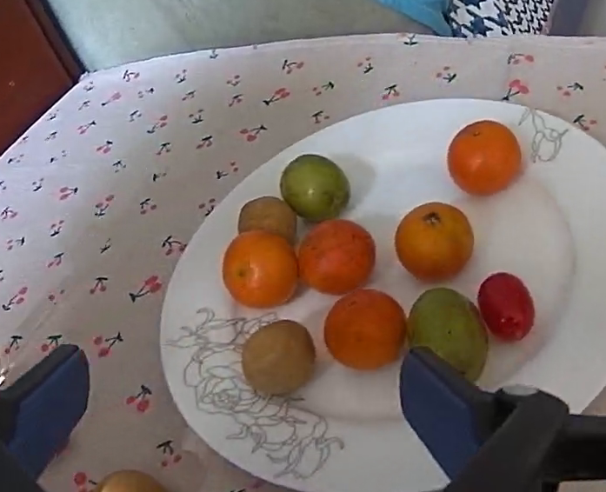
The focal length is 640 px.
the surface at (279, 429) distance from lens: 224 millimeters
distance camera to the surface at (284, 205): 289 millimeters
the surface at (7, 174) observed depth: 449 millimeters
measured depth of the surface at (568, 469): 83 millimeters
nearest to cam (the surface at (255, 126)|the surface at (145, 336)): the surface at (145, 336)
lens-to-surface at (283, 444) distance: 218 millimeters
